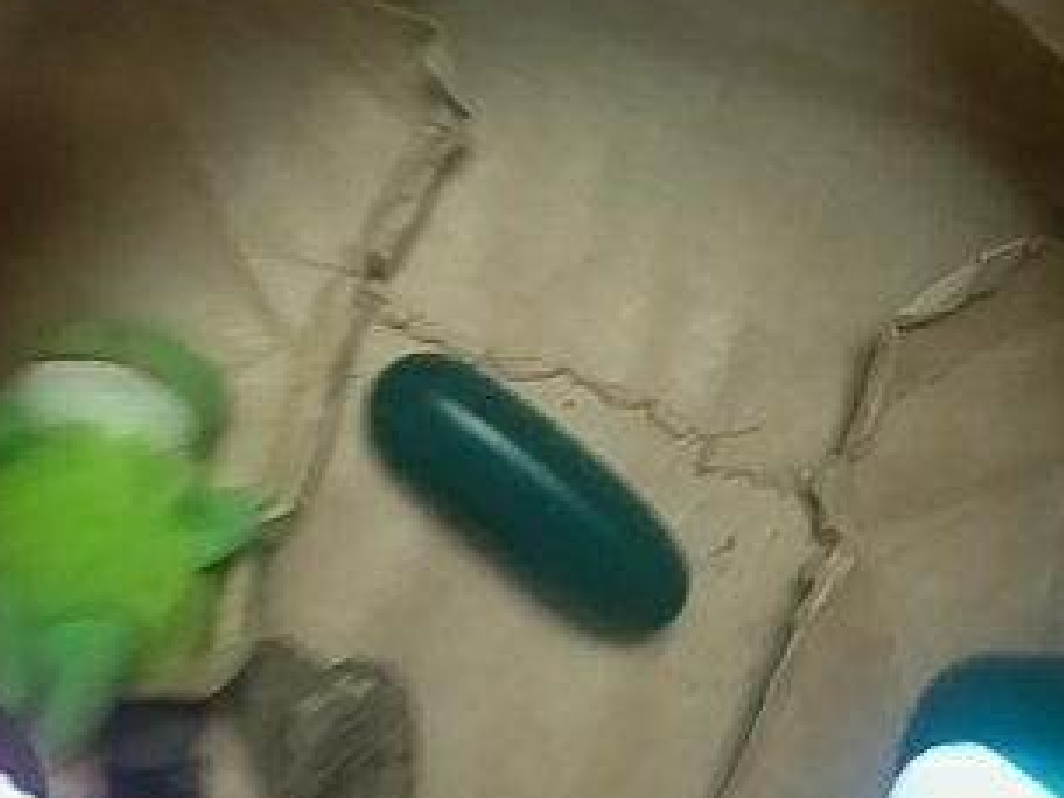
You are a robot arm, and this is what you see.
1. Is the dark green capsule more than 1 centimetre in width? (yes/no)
yes
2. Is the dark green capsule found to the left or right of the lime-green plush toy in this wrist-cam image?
right
